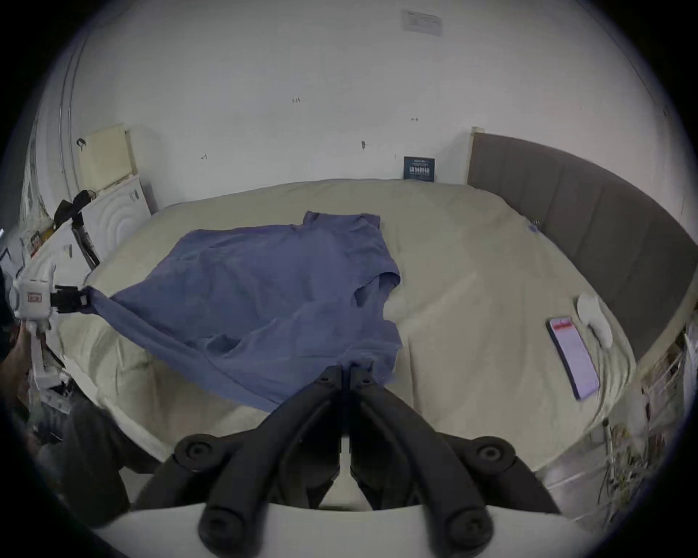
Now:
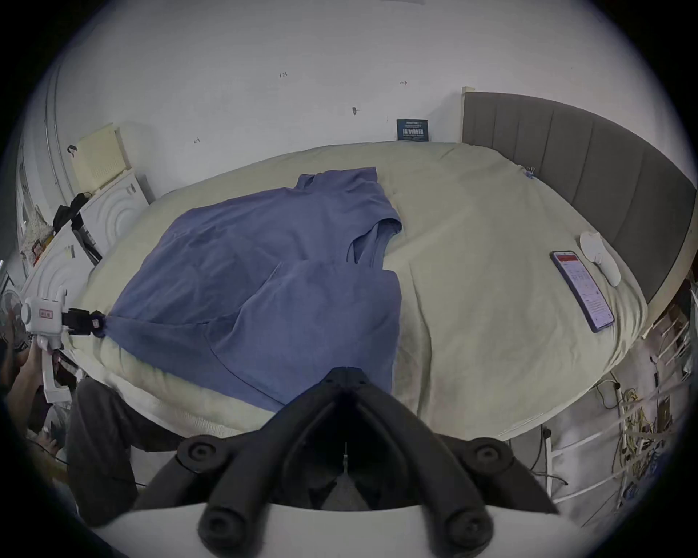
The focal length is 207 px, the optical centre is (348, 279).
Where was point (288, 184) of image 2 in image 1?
[294, 221]
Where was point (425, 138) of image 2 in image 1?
[431, 178]
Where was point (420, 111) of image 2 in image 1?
[428, 150]
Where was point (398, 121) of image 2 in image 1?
[406, 159]
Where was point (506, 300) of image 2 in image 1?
[498, 373]
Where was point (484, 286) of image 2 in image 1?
[479, 358]
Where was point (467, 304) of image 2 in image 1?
[461, 379]
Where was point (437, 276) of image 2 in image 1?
[435, 348]
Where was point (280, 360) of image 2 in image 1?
hidden
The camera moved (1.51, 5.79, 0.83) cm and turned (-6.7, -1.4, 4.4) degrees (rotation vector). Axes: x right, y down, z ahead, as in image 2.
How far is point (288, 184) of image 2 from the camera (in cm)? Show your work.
Same point in image 1: (294, 221)
Lens distortion: too large to triangulate
Depth: about 53.0 cm
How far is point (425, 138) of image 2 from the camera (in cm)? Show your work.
Same point in image 1: (431, 178)
Lens distortion: too large to triangulate
Depth: about 93.5 cm
